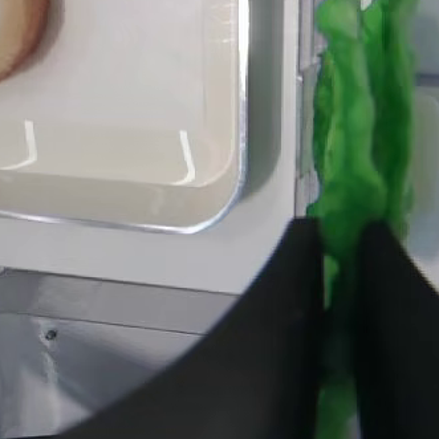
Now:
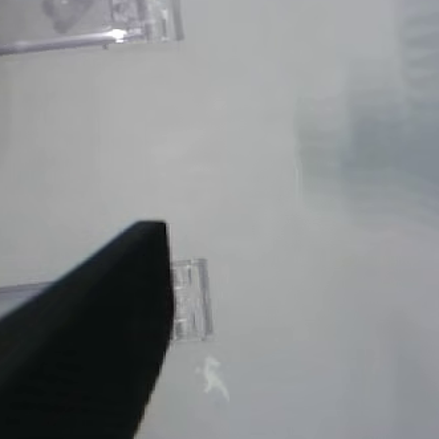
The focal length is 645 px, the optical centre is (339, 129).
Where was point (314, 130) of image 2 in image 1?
out of view
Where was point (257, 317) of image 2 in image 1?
out of view
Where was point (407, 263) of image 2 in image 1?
out of view
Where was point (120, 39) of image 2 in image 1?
out of view
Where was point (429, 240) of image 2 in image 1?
out of view
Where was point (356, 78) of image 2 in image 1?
out of view
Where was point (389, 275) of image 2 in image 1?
out of view
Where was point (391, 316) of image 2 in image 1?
out of view
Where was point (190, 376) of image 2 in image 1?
out of view
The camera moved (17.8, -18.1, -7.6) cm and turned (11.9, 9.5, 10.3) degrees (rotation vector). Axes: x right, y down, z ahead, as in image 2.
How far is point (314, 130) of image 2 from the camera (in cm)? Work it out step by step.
Match in image 1: out of view, so can't triangulate
Depth ~ 32.4 cm
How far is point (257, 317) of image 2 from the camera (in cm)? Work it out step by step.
Match in image 1: out of view, so can't triangulate
Depth ~ 32.7 cm
